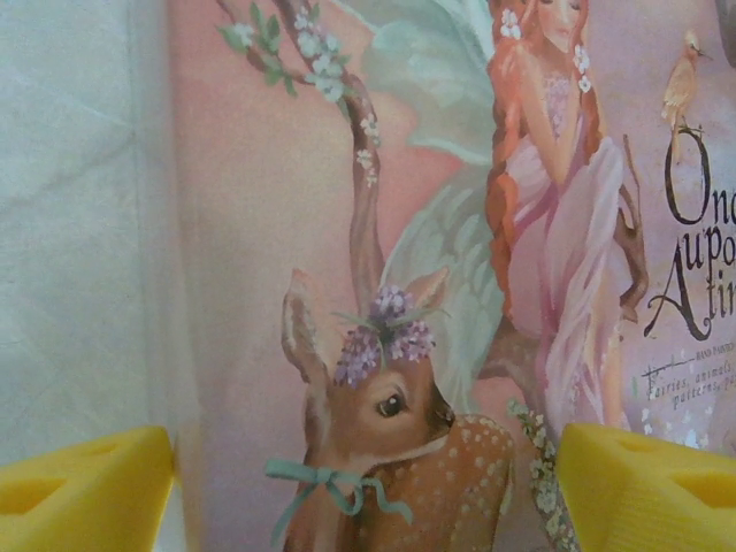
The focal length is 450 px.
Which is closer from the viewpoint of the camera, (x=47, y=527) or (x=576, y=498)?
(x=47, y=527)

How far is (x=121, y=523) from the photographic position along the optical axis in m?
0.075

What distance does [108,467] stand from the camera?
71 mm

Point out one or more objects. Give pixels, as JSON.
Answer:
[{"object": "lid", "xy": [403, 289]}]

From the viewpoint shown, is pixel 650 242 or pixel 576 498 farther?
pixel 650 242

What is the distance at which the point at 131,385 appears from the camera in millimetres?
127

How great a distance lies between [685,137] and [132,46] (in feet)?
0.508

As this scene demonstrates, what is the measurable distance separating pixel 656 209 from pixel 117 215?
144 millimetres

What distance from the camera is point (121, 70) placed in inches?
4.98

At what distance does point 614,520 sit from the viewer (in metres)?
0.074

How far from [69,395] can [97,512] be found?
64 mm

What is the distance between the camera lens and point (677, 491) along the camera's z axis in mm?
63

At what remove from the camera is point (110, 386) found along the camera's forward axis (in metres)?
0.125

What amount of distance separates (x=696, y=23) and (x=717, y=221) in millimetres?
54

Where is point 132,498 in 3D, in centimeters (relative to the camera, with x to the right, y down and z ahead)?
(-4.0, 3.9, 7.8)

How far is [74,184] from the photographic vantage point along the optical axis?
121 mm

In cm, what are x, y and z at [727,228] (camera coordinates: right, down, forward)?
(10.6, -1.4, 12.9)
